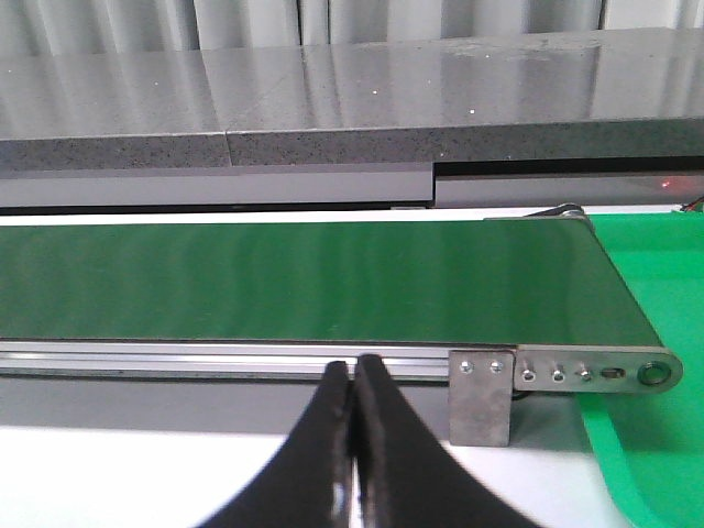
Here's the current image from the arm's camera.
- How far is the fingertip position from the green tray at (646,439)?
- Roughly 26.4 cm.
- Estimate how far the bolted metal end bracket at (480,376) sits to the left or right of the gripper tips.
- Around 6.7 cm right.
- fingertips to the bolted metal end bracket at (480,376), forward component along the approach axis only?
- Close to 15.2 cm.
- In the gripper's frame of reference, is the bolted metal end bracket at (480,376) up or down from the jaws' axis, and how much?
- Move the gripper 9.5 cm down.
